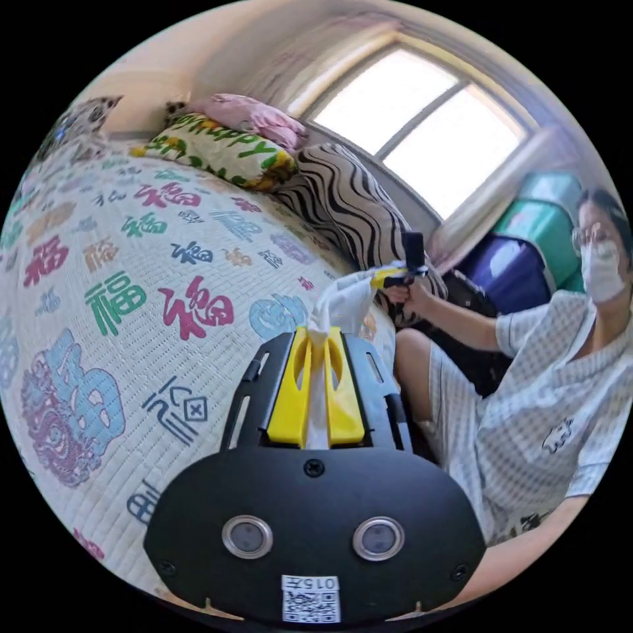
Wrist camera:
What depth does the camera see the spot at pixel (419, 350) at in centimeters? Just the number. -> 50
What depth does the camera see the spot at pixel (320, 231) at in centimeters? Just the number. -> 86
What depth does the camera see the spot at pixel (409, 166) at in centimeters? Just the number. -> 92
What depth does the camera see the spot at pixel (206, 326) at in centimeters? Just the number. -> 23
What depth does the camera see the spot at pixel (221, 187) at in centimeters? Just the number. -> 55
